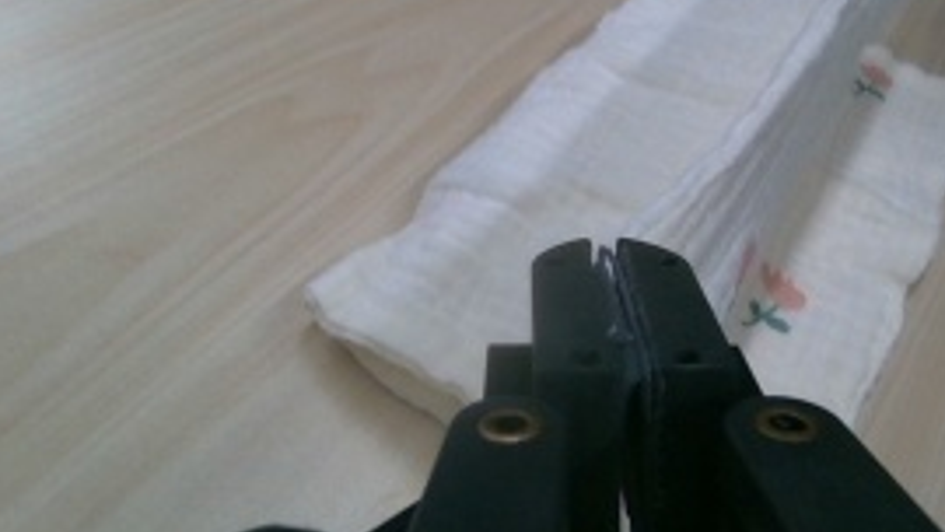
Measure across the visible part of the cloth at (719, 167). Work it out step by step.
True span ≈ 15.7 cm
Edges: (597, 32), (884, 348)
Apparent span = √((884 - 597)² + (348 - 32)²) = 427 px
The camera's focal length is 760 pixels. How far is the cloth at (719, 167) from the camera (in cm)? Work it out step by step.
Depth = focal length × true span / apparent span = 760 × 15.7 / 427 = 27.9 cm
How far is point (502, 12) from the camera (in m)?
0.305
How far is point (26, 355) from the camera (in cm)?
17.6
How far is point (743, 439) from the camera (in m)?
0.070
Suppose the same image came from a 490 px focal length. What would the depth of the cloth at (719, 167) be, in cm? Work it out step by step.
Depth = focal length × true span / apparent span = 490 × 15.7 / 427 = 18.0 cm
